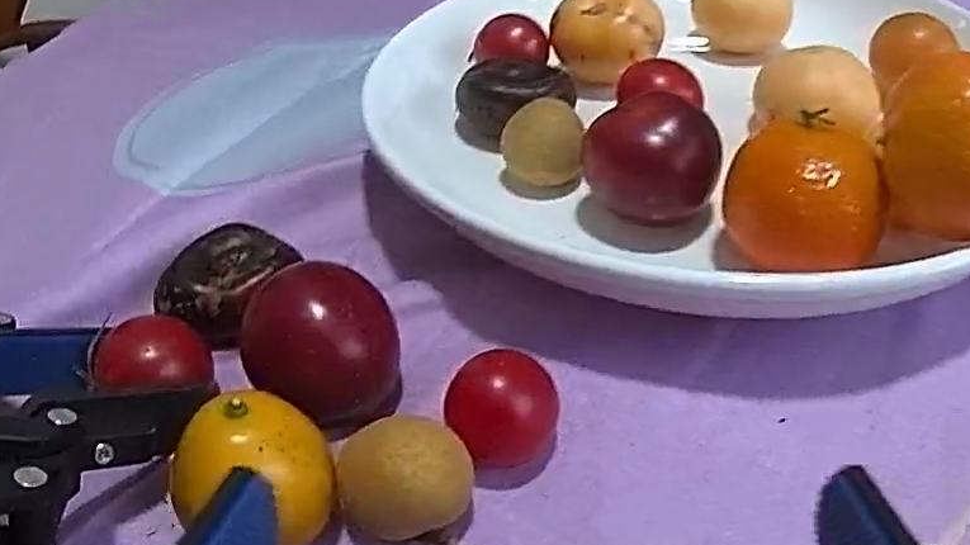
From this view, does the small tan round fruit near 405,470 appear narrower than 5 centimeters? yes
Which side of the image would the orange near 799,202 move toward on its way to the plate near 545,247, the left or the right? left
Toward the small tan round fruit near 405,470, does the orange near 799,202 need to move up or down in the image? down
